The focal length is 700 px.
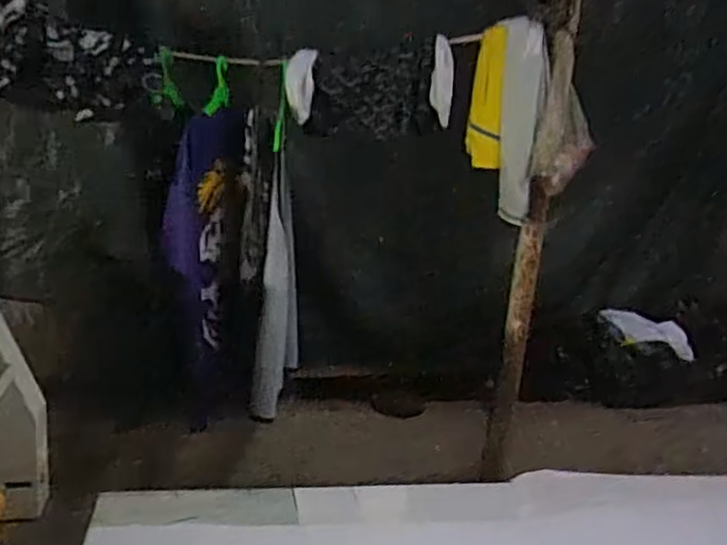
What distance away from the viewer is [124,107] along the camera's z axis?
5.223 feet

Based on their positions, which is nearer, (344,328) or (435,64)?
(435,64)

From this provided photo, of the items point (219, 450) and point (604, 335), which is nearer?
point (219, 450)

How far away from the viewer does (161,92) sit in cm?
159.7

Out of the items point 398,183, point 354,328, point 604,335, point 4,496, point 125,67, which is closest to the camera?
point 4,496

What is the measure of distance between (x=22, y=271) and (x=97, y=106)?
2.229 feet

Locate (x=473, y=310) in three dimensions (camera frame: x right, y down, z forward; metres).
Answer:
(0.294, 0.103, 1.882)

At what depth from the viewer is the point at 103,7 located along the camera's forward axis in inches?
60.06

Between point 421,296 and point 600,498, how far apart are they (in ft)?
2.342

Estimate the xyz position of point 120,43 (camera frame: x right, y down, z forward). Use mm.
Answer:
(-538, -507, 1551)

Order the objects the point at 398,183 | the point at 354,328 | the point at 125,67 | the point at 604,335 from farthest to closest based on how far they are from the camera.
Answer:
the point at 604,335, the point at 354,328, the point at 398,183, the point at 125,67

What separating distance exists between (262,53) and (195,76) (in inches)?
6.36

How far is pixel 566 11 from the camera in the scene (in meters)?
1.680

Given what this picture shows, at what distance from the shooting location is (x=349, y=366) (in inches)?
79.40

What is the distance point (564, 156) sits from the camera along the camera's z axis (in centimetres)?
171.7

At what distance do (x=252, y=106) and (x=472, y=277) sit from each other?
2.342ft

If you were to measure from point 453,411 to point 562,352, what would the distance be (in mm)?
606

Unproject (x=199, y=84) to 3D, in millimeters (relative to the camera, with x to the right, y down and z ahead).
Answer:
(-374, -428, 1602)

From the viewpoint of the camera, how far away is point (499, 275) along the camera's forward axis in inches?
72.74

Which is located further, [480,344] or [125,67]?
[480,344]

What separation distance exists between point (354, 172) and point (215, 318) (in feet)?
1.765

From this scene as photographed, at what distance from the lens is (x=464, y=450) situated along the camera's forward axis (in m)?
1.967

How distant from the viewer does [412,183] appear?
177.7 cm
